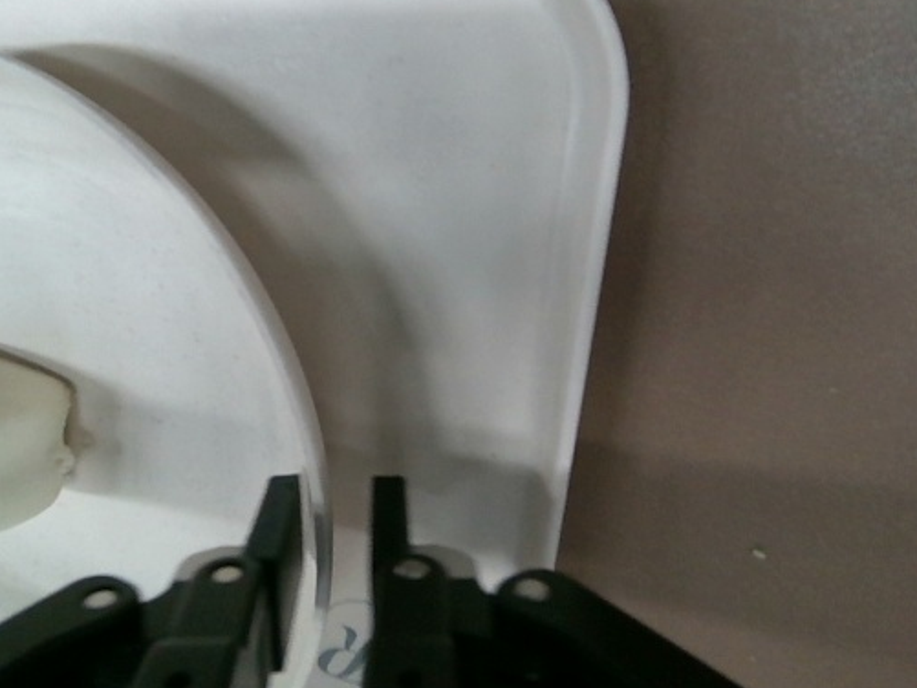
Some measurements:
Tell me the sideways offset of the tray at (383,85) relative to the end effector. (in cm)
1.1 centimetres right.
